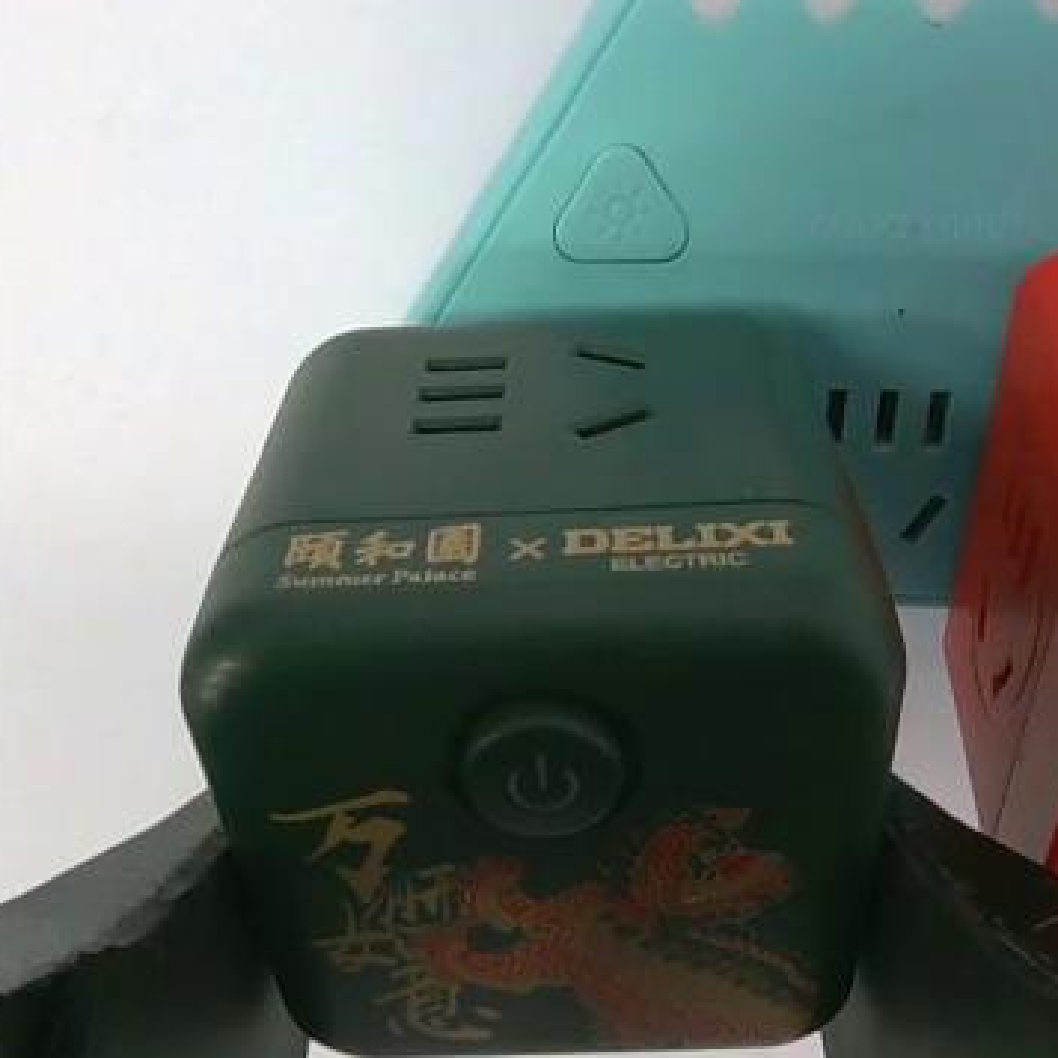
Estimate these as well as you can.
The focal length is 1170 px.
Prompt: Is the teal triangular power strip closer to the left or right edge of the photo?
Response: right

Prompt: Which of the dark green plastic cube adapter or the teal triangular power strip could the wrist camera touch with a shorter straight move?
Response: the dark green plastic cube adapter

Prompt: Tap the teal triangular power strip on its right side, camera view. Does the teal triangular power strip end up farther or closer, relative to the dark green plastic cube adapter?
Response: closer

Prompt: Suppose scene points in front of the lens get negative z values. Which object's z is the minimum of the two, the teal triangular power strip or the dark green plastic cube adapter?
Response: the teal triangular power strip

